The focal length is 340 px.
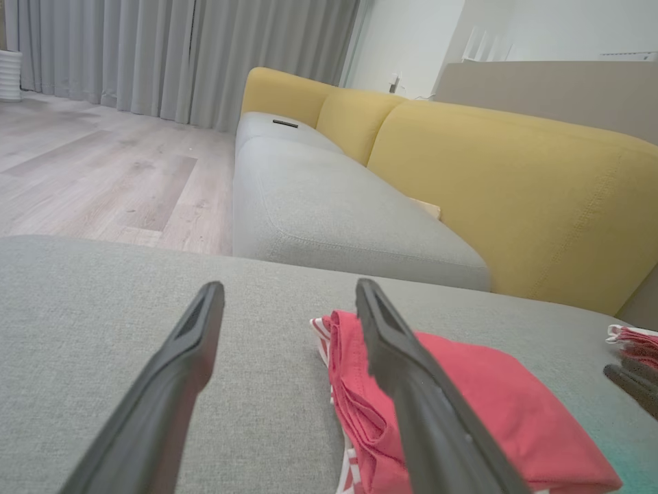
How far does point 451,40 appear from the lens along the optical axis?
1.811 metres

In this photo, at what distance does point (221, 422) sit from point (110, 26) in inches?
154.66

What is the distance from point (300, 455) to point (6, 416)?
18.2 cm

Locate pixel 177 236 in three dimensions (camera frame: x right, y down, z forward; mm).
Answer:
(-564, -41, 1191)

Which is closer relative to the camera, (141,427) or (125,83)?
(141,427)

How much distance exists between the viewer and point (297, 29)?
330.7cm

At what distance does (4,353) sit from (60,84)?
12.997ft

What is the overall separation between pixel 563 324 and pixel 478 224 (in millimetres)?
478

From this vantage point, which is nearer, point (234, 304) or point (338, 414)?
point (338, 414)

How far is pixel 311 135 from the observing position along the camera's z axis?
1.920m

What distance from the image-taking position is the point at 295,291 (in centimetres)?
38.5

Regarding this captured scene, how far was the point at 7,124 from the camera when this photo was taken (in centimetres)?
180.2

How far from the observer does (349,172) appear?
1187 millimetres

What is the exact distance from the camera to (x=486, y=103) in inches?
59.53

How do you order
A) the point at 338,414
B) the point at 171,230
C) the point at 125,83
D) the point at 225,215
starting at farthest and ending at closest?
the point at 125,83 > the point at 225,215 > the point at 171,230 > the point at 338,414

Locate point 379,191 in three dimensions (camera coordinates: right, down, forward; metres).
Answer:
(0.151, -0.168, 1.064)

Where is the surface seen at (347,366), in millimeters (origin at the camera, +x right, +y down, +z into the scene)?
(13, 86, 240)

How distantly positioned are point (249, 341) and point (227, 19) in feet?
12.148

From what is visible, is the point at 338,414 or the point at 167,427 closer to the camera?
the point at 167,427

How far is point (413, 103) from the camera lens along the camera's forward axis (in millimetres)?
1545

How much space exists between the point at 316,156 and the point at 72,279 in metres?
1.094

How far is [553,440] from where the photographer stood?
9.71 inches

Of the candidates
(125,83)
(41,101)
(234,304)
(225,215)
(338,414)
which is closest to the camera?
(338,414)
